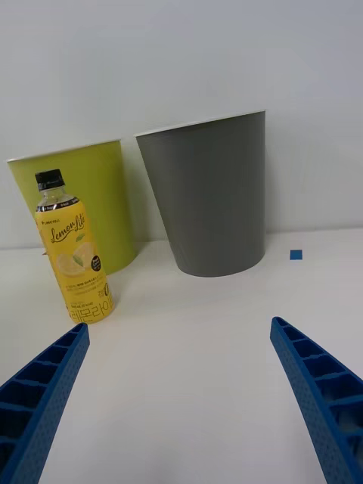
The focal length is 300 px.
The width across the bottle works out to six centimetres.
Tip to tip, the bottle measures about twenty-one centimetres.
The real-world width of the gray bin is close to sixteen centimetres.
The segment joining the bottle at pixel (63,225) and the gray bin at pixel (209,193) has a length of twenty centimetres.
